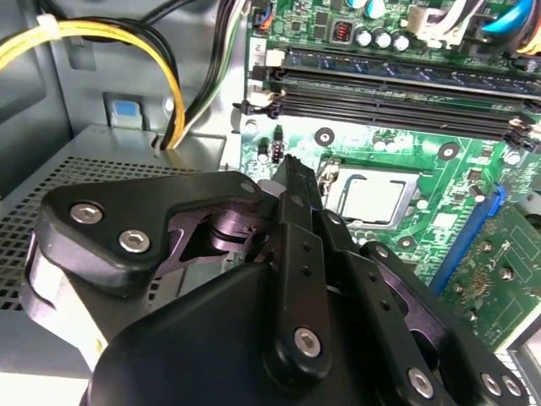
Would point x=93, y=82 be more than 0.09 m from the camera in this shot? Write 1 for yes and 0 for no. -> 1
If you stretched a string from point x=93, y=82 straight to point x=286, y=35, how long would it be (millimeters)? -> 116 mm.
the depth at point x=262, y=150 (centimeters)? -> 19.7 cm.
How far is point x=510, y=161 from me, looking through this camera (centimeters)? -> 19.9 cm.
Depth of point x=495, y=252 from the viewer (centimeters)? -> 20.2 cm.
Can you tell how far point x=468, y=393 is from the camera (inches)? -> 3.1 in.
